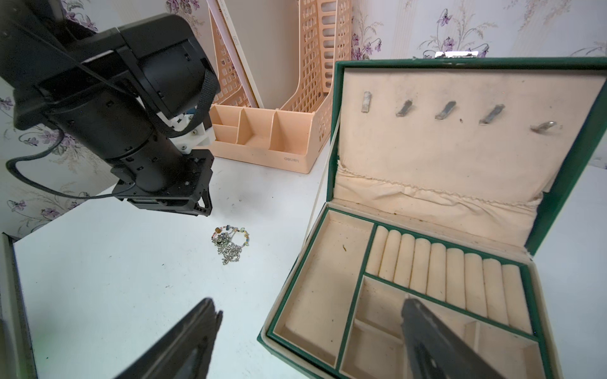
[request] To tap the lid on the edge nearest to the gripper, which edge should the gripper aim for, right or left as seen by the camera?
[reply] left
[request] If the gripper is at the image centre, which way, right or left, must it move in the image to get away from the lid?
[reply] left
